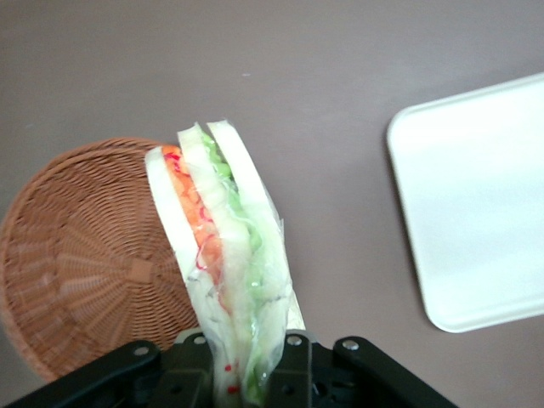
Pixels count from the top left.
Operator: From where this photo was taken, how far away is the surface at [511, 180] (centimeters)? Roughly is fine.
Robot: 38 cm
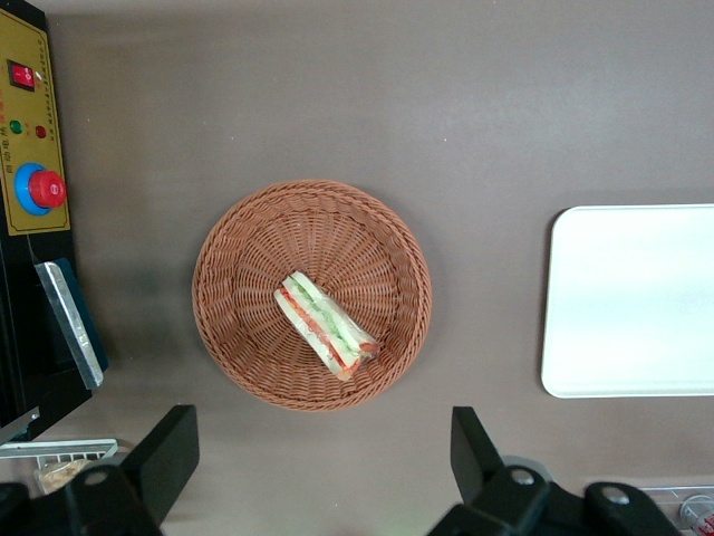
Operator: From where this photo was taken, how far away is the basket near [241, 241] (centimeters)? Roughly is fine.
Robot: 55 cm
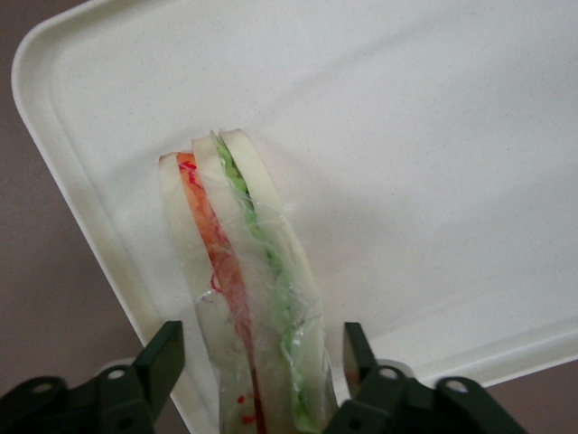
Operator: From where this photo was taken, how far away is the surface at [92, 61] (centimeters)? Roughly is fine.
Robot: 17 cm
